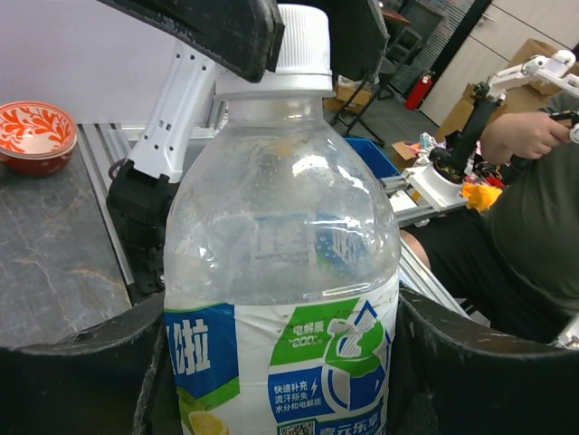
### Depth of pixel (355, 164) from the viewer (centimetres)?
9.0 centimetres.

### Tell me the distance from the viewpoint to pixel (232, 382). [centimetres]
7.6 centimetres.

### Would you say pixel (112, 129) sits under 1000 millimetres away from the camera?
Yep.

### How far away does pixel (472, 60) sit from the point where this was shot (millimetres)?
3506 millimetres.

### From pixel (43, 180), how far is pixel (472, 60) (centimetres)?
396.2 centimetres.

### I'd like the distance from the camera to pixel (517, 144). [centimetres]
76.3 centimetres.

